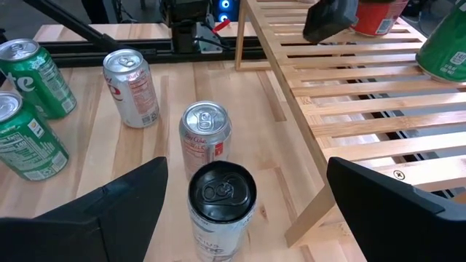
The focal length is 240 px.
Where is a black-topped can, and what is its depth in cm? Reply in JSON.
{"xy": [222, 193], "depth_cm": 18.6}
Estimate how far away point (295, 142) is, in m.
0.422
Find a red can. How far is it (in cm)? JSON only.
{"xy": [377, 14], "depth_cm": 32.1}
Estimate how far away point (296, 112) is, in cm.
24.5
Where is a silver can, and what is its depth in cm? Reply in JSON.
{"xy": [127, 70], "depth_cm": 33.1}
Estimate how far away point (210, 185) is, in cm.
19.0
